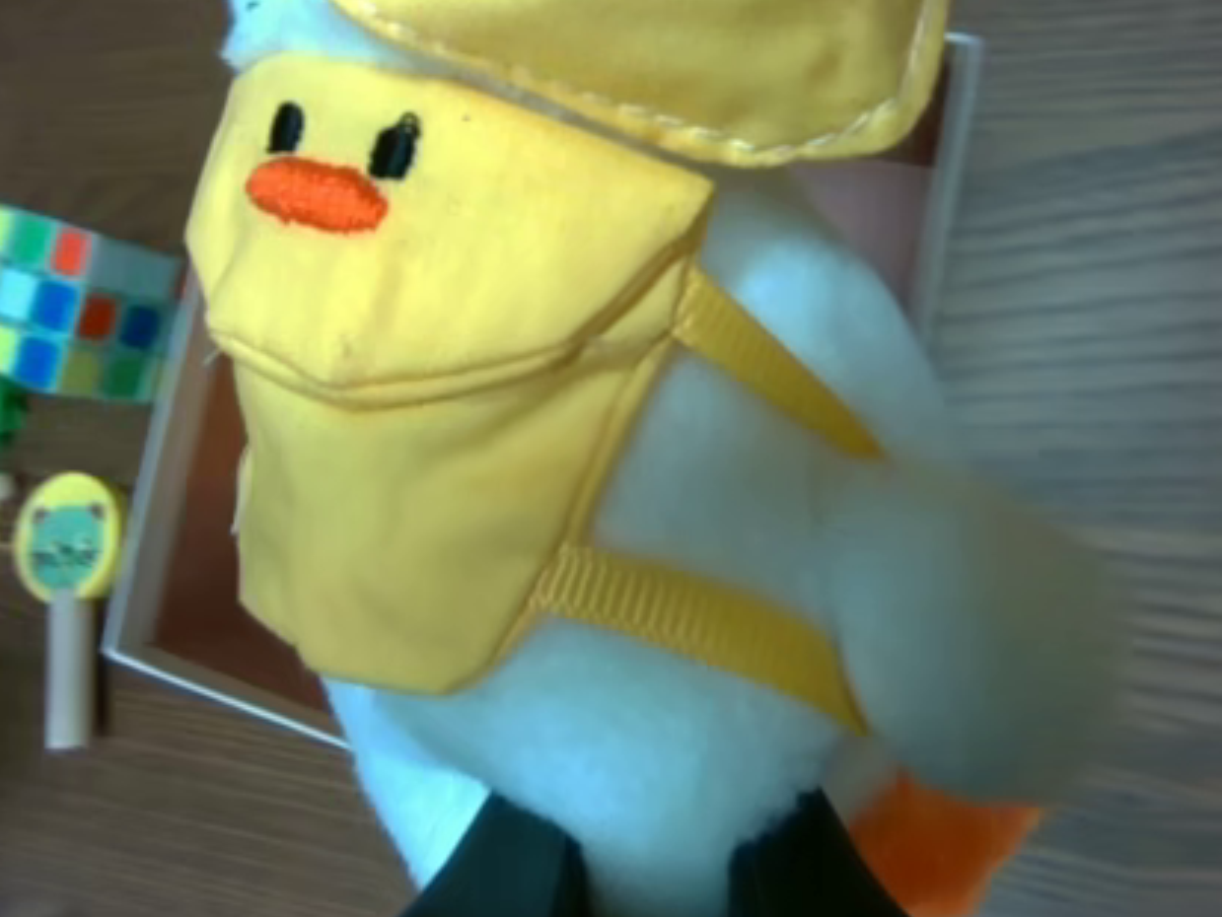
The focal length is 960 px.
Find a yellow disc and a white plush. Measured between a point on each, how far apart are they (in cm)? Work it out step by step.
Yellow disc: pixel (63, 525), depth ≈ 36.8 cm
White plush: pixel (655, 752), depth ≈ 7.1 cm
Offset across the image ≈ 22.9 cm
Depth offset = 36.8 − 7.1 = 29.7 cm
Distance = √(offset across the image² + depth offset²) = √(22.9² + 29.7²) = 37.5 cm
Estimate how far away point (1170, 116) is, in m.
0.280
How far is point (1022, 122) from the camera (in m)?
0.292
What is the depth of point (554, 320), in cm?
7.2
